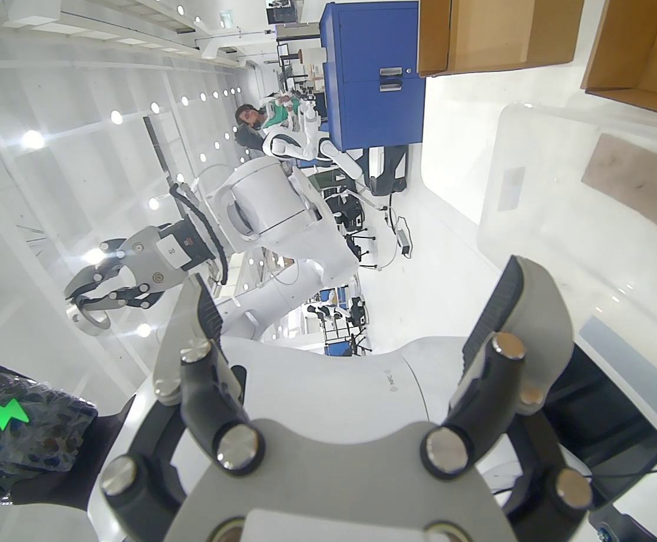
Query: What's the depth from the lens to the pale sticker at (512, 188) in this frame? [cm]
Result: 36.6
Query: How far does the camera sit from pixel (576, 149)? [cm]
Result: 32.1
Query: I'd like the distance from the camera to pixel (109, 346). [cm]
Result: 367.1
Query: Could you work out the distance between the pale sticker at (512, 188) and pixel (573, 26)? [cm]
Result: 19.0
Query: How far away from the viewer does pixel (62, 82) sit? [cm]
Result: 306.7
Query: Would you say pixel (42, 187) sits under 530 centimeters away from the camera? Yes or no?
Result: yes
